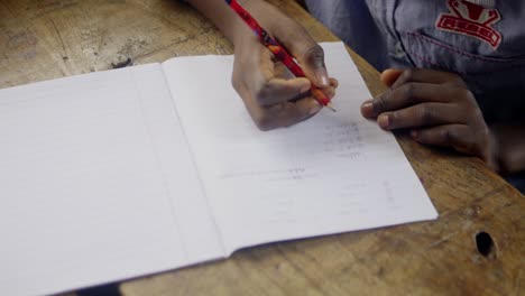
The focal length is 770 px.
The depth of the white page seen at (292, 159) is 50.7 centimeters.
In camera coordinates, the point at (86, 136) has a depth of 51.2 centimeters.
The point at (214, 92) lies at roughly 54.8 centimeters from the camera.
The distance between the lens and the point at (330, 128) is 53.3 centimeters.
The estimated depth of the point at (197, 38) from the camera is 59.8 centimeters.
